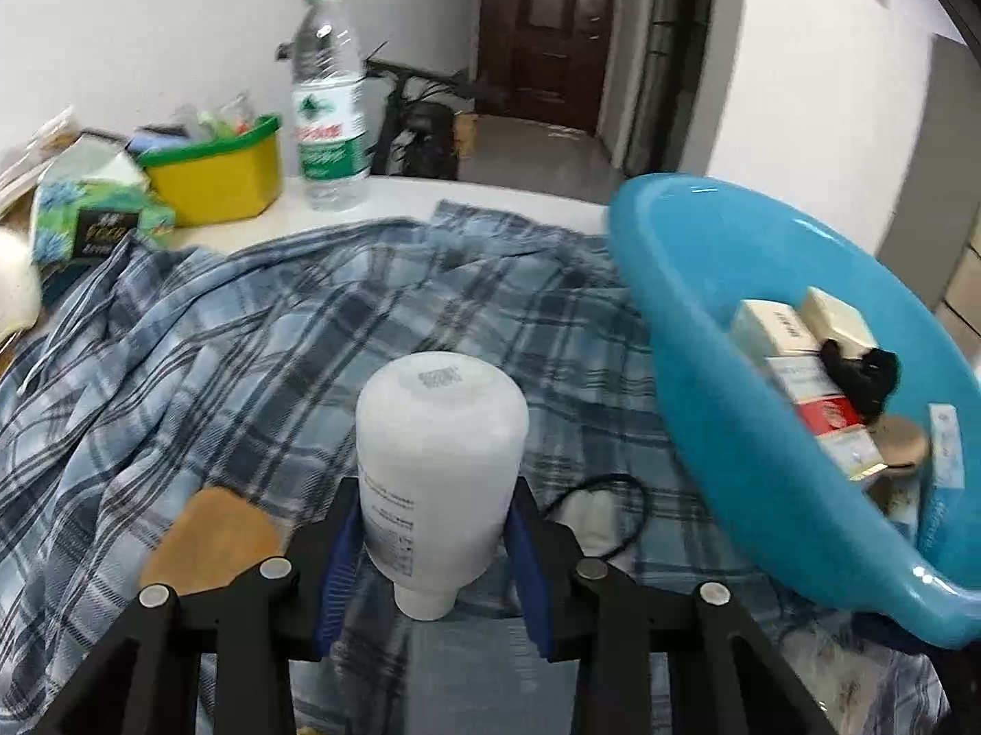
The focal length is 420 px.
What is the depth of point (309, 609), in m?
0.067
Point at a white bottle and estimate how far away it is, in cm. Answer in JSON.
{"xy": [440, 459], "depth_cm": 8.1}
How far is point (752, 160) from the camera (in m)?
0.990
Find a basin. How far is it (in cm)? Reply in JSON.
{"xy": [742, 430], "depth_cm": 8.8}
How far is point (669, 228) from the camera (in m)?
0.209
